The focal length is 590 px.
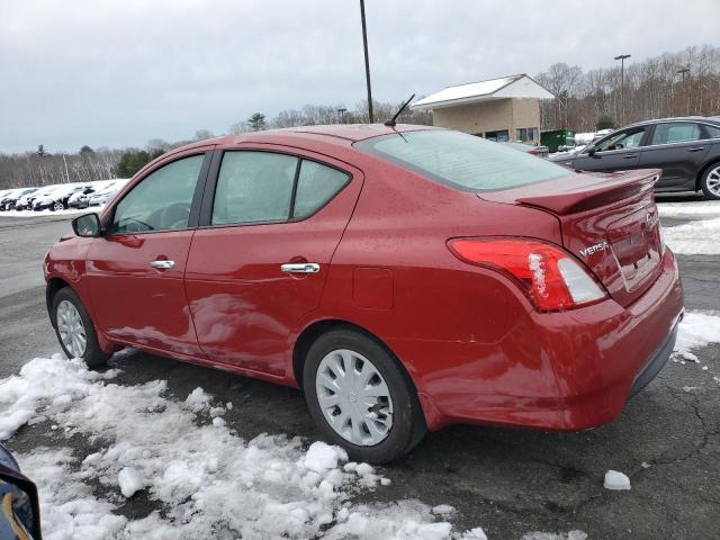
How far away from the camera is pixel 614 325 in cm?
232

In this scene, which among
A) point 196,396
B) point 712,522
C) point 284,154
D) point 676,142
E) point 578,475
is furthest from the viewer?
point 676,142

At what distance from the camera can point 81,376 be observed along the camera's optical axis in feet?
14.7

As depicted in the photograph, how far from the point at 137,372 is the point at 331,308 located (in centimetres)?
244

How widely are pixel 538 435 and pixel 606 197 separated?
4.29 feet

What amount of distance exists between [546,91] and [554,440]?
46.3 metres

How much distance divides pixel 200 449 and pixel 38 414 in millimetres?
1418

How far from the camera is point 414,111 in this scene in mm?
50781

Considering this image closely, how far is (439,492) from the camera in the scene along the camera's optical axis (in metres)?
2.65

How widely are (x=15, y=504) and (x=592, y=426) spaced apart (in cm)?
200

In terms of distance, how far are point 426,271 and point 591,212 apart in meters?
0.70

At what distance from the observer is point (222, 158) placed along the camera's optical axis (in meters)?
3.53

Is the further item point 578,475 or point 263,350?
point 263,350

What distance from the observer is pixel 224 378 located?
4238 mm

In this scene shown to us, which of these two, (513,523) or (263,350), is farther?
(263,350)

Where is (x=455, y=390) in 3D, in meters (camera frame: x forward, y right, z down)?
(2.50, 0.40, 0.51)

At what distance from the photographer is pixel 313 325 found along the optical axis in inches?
116

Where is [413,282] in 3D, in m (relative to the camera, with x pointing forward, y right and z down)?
(2.50, 0.23, 0.05)

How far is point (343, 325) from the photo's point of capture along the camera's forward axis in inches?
112

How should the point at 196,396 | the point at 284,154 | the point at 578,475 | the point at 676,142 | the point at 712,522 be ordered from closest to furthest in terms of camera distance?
1. the point at 712,522
2. the point at 578,475
3. the point at 284,154
4. the point at 196,396
5. the point at 676,142

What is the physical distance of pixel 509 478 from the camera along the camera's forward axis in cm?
271

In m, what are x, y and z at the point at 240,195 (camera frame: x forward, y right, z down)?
(3.38, -0.68, -0.43)

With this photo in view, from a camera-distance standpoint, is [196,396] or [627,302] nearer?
[627,302]
